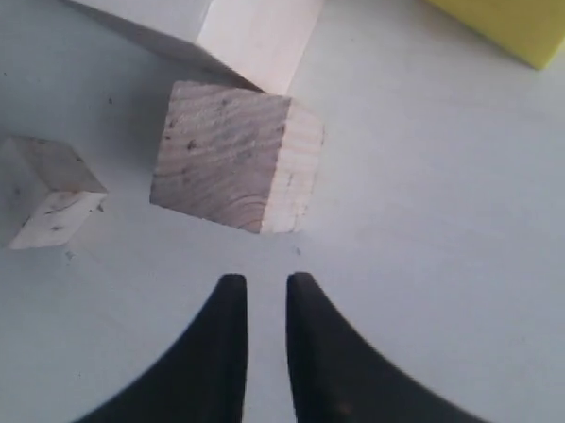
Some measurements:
Operator: How far should the yellow cube at 515,8 move left/right, up/down and forward/back, in the camera's frame, to reach where the small wooden cube at 37,192 is? Measure in centimeters.
Robot: left 18.0 cm; down 5.9 cm; forward 7.1 cm
Operator: To bring the yellow cube at 515,8 to the large pale wooden cube at 242,22, should the robot move it toward the left or the right side of the image?
Robot: left
Operator: To place the small wooden cube at 37,192 at the large pale wooden cube at 242,22, would a person move it down or up in the picture?
Robot: up
